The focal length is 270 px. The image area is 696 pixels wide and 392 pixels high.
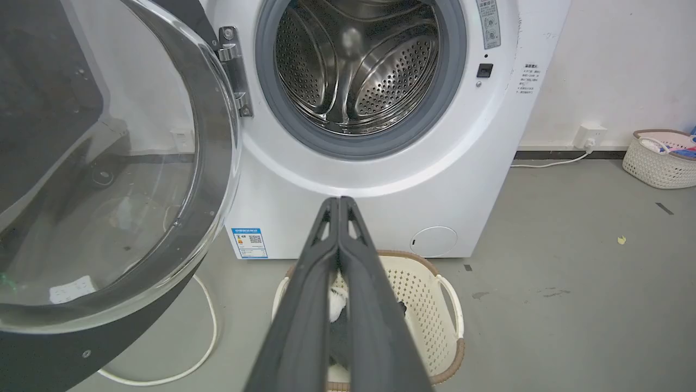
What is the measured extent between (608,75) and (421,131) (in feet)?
3.198

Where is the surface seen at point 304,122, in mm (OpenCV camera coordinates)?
(-76, -125, 500)

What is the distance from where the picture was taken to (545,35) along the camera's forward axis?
0.379 metres

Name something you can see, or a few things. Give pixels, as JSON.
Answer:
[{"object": "washing machine door", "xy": [109, 179]}]

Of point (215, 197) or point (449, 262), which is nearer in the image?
point (215, 197)

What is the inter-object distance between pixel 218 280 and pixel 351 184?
16.69 inches

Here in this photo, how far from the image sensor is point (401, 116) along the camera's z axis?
503mm

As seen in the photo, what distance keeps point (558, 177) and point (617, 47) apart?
48.9 cm

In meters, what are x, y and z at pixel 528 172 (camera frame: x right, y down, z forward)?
(0.740, -0.068, 1.045)

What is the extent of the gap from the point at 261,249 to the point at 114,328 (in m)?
0.368

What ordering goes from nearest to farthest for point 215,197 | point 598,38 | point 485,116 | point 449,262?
point 215,197
point 485,116
point 449,262
point 598,38

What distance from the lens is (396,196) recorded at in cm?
55.5

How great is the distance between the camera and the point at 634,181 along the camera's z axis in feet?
3.217

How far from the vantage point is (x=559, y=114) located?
100.1cm

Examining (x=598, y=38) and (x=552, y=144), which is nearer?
(x=598, y=38)

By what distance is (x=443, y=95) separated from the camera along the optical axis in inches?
17.82

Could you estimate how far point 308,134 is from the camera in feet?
1.636

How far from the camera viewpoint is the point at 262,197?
21.98 inches
